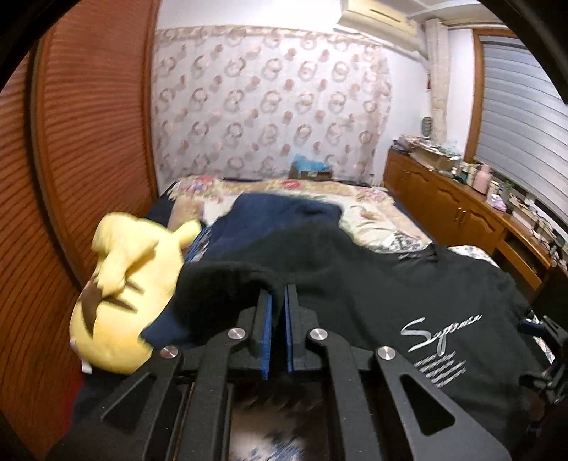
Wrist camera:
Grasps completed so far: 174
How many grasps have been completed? 174 grasps so far
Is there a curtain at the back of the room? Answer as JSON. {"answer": "yes"}
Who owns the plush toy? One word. Unknown
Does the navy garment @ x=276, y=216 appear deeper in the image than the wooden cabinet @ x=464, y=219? no
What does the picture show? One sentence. A bedroom with dark clothing and a yellow plush toy on a patterned bed, wooden cabinets along the right side, and a gripper in the foreground.
